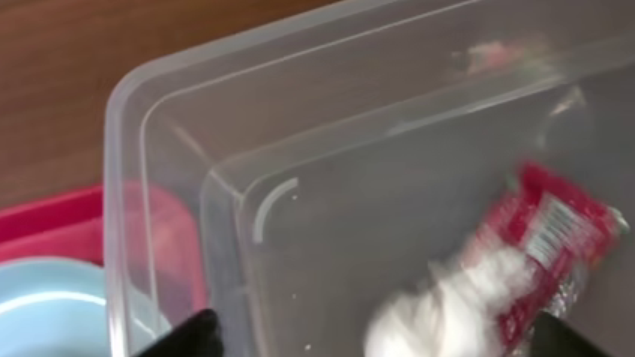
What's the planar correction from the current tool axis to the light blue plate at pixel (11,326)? Left 183 millimeters, down 108 millimeters
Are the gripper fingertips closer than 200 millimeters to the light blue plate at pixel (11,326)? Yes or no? No
